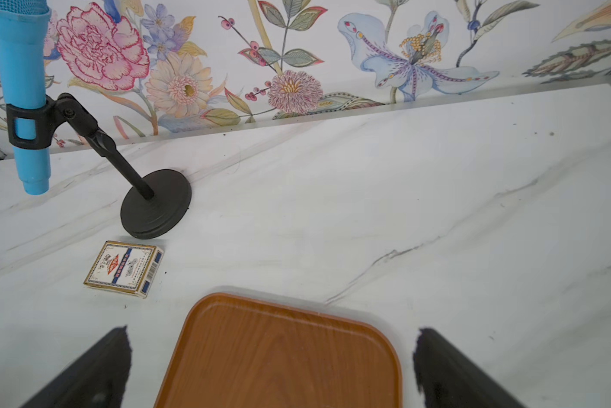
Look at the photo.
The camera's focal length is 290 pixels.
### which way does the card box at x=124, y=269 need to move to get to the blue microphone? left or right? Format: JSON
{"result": "left"}

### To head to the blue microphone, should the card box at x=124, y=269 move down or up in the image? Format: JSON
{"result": "up"}

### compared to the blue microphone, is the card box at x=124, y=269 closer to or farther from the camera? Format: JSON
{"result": "farther"}

